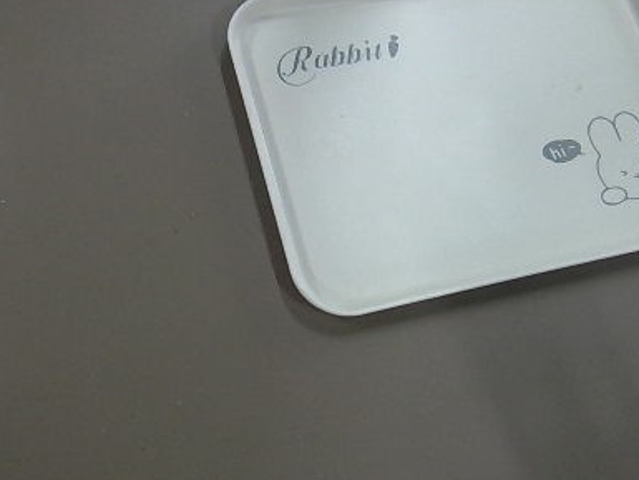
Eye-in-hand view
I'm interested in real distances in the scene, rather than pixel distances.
Between the point at column 614, row 429 and the point at column 281, row 401, how far is it? Answer: 201 mm
I want to know how far the point at column 258, row 183 is from the point at column 616, row 361. Answer: 245 mm
The point at column 548, row 180 — depth? Answer: 512 mm
Which one is less deep in the scene, the point at column 583, row 68 or the point at column 281, row 401? Answer: The point at column 281, row 401
Estimate, in the real 3D scene, the distance from the point at column 548, row 180 to the point at column 583, row 68. Answer: 94 mm
